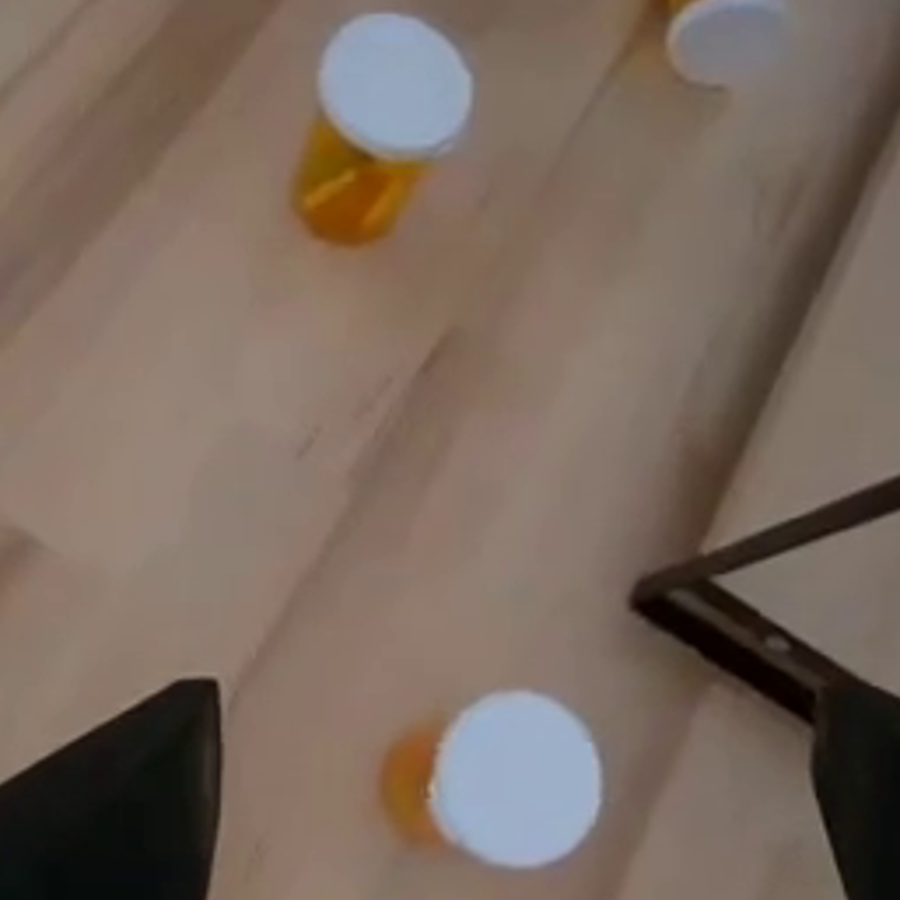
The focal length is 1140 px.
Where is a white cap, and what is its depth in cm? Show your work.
Position in the image: (397, 75)
Edge pixels: (320, 87), (471, 87)
Size in pixels = 471 - 320 = 151 px
Actual size ≈ 4.5 cm
Depth = focal length · actual size / size in pixels = 1140 · 4.5 / 151 = 34.0 cm
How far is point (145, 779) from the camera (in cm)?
8.3
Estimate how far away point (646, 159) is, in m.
0.436
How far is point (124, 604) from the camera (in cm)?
33.8
